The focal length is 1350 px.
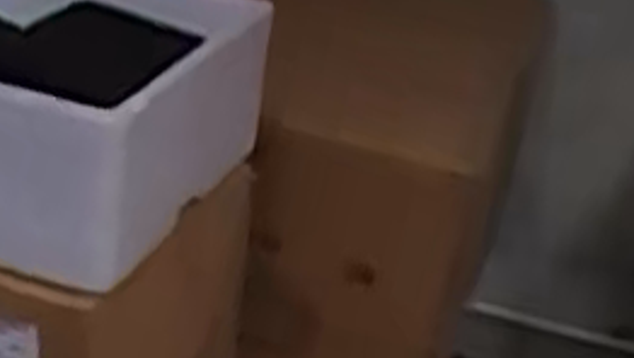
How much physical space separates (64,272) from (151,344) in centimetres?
13.2

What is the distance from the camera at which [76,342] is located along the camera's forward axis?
128.3 cm

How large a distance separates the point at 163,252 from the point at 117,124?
162 mm

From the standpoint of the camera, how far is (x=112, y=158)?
121.0 cm

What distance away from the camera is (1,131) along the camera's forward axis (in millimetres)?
1248

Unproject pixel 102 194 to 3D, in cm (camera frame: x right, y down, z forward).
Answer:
(-19.3, 1.4, 121.2)

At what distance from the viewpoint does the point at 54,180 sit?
1.229 m

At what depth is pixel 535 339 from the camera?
8.612 ft

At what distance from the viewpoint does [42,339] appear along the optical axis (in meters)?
1.279

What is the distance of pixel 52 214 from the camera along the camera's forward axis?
1.242 m

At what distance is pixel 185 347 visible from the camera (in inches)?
54.70

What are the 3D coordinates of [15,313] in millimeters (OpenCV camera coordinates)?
(-289, 129, 1281)

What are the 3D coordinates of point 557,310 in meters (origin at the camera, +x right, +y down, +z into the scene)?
(0.495, 0.273, 2.811)

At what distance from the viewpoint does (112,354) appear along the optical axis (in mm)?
1302
